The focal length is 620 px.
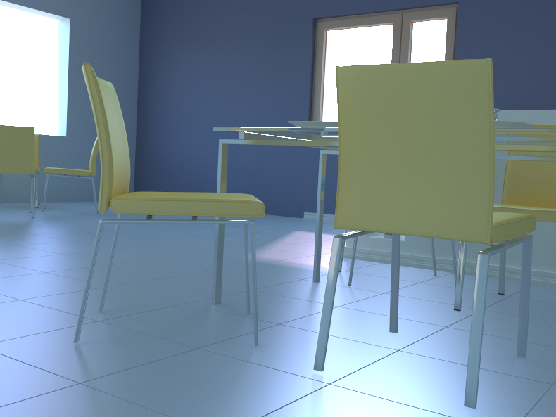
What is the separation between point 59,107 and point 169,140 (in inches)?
48.9

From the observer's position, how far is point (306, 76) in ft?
20.2

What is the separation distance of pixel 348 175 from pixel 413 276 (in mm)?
1606

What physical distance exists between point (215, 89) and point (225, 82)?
0.16 m

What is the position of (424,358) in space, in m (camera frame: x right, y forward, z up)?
(0.37, 1.59, -0.38)

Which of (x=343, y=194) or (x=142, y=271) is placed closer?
(x=343, y=194)

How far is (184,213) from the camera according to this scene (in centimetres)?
158

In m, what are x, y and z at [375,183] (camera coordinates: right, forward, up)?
(0.22, 1.38, 0.05)

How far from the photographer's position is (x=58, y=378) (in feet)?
4.34

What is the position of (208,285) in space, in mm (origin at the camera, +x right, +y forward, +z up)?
(-270, 2446, -299)

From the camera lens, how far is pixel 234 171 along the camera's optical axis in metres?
6.74

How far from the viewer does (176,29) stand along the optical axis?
284 inches

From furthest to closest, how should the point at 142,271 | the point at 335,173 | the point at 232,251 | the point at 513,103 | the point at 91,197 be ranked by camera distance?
the point at 91,197 > the point at 335,173 > the point at 513,103 > the point at 232,251 > the point at 142,271

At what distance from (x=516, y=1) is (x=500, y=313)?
367 centimetres

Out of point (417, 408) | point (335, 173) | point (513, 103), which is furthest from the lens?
point (335, 173)

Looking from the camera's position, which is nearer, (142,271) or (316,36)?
(142,271)

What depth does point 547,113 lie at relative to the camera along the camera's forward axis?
2.80 metres

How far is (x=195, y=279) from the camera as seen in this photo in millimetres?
2556

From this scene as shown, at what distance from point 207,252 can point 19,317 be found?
1.62 metres

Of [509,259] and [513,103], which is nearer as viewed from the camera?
[509,259]

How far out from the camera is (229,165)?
6773 millimetres

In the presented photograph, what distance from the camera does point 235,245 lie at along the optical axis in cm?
377

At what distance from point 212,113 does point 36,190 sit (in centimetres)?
204
